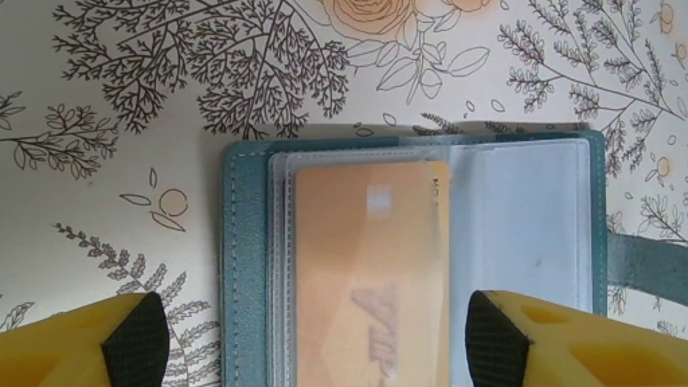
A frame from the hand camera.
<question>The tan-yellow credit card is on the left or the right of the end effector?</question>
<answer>right</answer>
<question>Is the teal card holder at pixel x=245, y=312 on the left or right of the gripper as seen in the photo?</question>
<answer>left</answer>
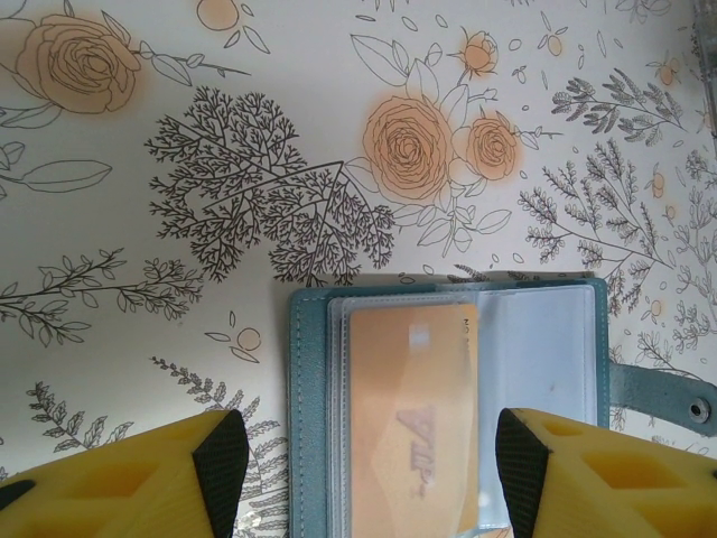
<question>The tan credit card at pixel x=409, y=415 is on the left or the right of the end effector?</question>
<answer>right</answer>
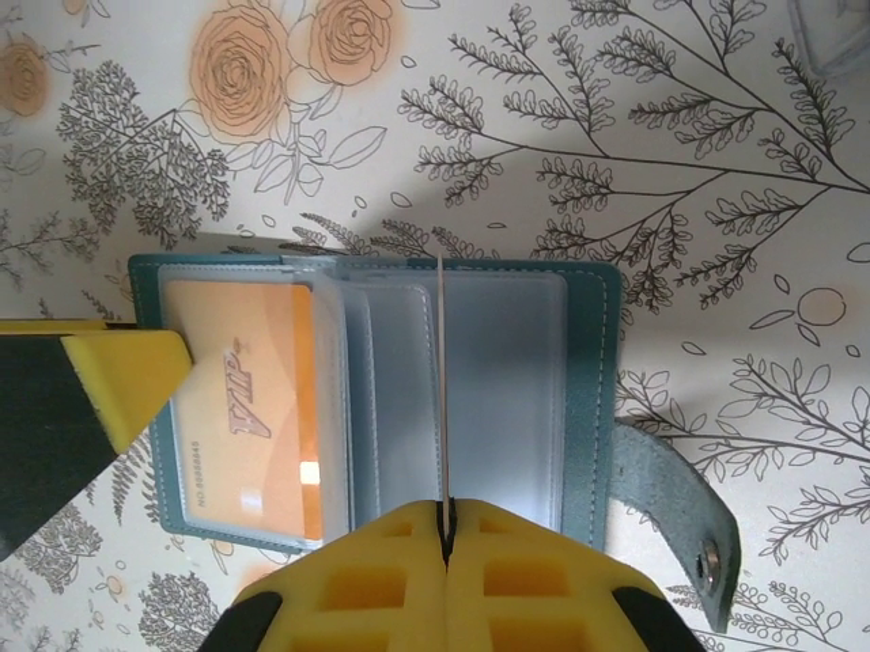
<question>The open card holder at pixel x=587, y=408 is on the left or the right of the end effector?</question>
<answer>right</answer>
